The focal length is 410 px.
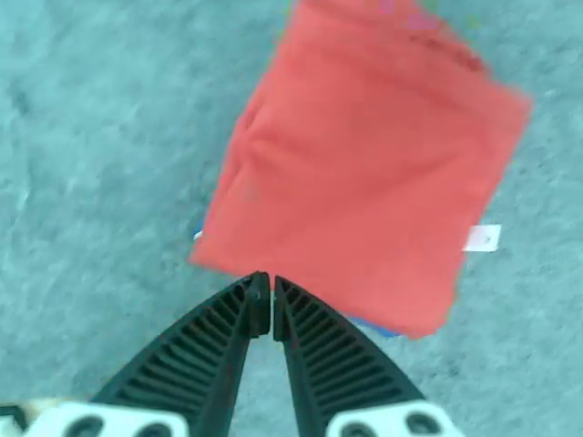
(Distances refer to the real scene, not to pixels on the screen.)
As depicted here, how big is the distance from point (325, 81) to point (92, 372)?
0.232 m

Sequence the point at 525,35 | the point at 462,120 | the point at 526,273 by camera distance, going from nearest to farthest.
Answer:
the point at 462,120, the point at 525,35, the point at 526,273

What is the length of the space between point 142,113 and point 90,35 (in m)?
0.049

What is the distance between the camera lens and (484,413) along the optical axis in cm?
33.9

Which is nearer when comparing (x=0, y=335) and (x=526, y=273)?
(x=0, y=335)

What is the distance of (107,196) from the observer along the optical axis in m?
0.250

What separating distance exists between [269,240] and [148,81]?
0.120m

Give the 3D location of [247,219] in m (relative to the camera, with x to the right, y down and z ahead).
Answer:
(-0.029, 0.000, 0.225)

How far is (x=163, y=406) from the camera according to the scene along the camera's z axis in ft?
0.262

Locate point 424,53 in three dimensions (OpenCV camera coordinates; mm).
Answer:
(66, -87, 217)

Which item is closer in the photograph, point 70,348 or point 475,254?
point 70,348

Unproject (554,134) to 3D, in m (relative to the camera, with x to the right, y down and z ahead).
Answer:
(0.191, -0.064, 0.310)

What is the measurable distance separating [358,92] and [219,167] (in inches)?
3.91

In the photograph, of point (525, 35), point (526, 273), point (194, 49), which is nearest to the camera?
point (194, 49)

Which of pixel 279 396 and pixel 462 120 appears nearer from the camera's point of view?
pixel 462 120

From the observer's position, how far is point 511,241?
0.318m

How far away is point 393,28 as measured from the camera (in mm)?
216

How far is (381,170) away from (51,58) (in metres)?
0.195

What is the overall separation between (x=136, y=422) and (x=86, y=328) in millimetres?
220

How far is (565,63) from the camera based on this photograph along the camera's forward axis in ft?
0.990

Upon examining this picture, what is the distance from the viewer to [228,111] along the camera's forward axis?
257 millimetres

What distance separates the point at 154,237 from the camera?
0.260 metres

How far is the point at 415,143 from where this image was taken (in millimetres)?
221
